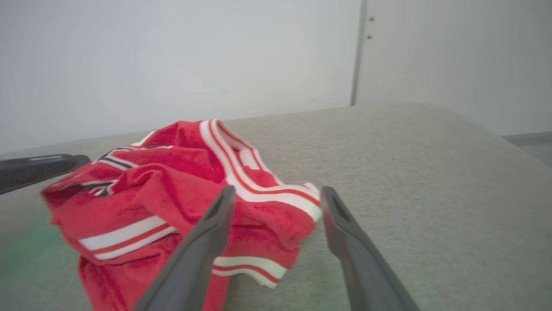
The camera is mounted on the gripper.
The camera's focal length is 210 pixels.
Which is closer: the pale wall at x=172, y=56, the striped hem at x=267, y=194? Use a full sentence.
Answer: Of the pale wall at x=172, y=56 and the striped hem at x=267, y=194, the shallower in depth is the striped hem.
How far apart are the striped hem at x=267, y=194 and the pale wall at x=172, y=56 in real space, point to point? Use a full sentence.
Answer: A string stretched from the striped hem at x=267, y=194 to the pale wall at x=172, y=56 would measure 477 mm.
When you look at this photo, can you tell me which of the two, the surface at x=401, y=163 or the surface at x=322, y=293, is positioned farther away from the camera that took it? Use a full sentence.
Answer: Given the surface at x=401, y=163 and the surface at x=322, y=293, the farther one from the lens is the surface at x=401, y=163.
the depth at the surface at x=251, y=237? Use a full sentence.
Answer: The z-distance from the camera to the surface at x=251, y=237 is 137 mm.
If I'm looking through this camera, how far away is the grey cushion at x=409, y=172? Tell me briefly.
Answer: The depth of the grey cushion at x=409, y=172 is 217 mm.
what is distance of the surface at x=375, y=76 to the camera
Use a full sentence.
Answer: The distance from the camera to the surface at x=375, y=76 is 566 mm.
At what distance from the camera does the surface at x=164, y=113 appear? Tell me briefly.
Answer: The scene depth at the surface at x=164, y=113 is 545 mm.
Tell me if the surface at x=450, y=104 is nearer to the camera than 1000 mm. (yes/no)
Answer: Yes
